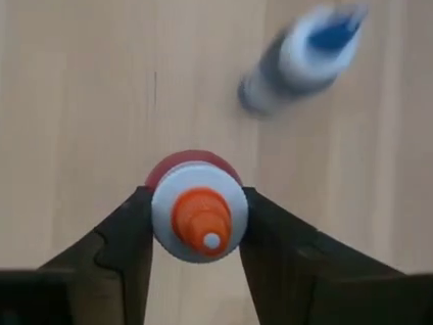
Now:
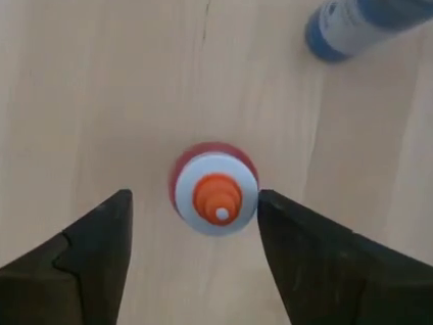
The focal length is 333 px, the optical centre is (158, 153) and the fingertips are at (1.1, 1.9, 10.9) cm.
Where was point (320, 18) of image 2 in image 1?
[245, 85]
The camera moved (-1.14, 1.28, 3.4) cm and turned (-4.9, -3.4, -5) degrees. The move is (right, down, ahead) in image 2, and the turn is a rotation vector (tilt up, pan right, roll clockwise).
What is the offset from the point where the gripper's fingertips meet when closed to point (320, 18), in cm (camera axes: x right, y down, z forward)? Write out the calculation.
Match in image 1: (245, 85)
Lens distortion: small
With the camera's turn undone = (245, 85) rotated by (4.9, 3.4, 5) degrees = (276, 62)
Shift in x = 276 - 320 = -44 px
Pixels from centre = 276 - 158 = 118 px
Depth = (focal length * move right - pixels from centre * move ahead) / shift = (333 * (-1.14) - 118 * 3.4) / (-44) = (-379.62 - 401.2) / (-44) = -780.82 / (-44) = 17.7 cm
Right of the camera = (x - centre x) * depth / focal length = (320 - 158) * 17.7 / 333 = 8.6 cm
Down from the camera = (y - centre y) * depth / focal length = (18 - 153) * 17.7 / 333 = -7.2 cm
From the fingertips = (right, down, depth) - fingertips = (8.6, -7.2, 17.7) - (1.1, 1.9, 10.9) = (7.5, -9.1, 6.8) cm
Between the fingers? no
